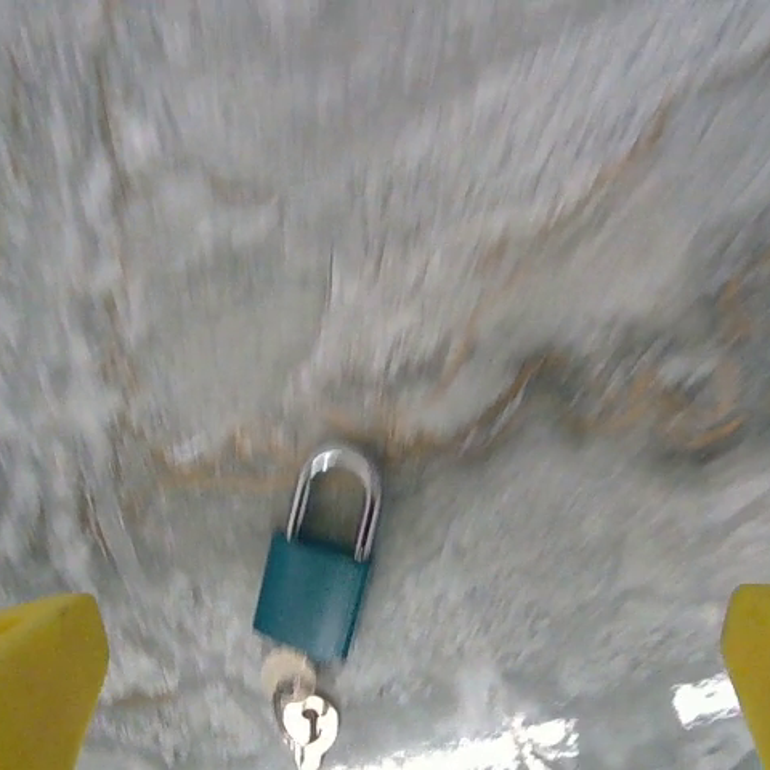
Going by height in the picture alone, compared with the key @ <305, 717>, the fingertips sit higher.
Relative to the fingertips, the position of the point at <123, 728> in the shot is lower.
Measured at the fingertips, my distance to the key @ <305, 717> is 8.3 cm.
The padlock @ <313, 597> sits 5.7 cm from the gripper's fingertips.
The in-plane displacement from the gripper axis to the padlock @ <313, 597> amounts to 2.3 cm left and 3.4 cm down.
